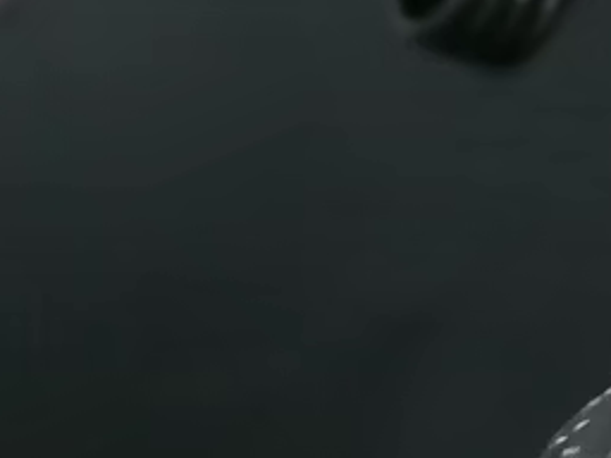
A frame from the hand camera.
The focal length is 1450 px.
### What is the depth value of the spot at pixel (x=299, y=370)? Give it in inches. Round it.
15 inches, roughly.

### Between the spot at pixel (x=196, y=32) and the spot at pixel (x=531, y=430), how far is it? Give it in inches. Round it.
I'd say 8 inches.

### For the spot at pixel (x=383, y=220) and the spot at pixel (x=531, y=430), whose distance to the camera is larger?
I'd go with the spot at pixel (x=383, y=220).

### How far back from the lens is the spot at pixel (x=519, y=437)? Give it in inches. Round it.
It's 14 inches away.

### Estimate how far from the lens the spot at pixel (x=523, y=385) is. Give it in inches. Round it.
Around 15 inches.

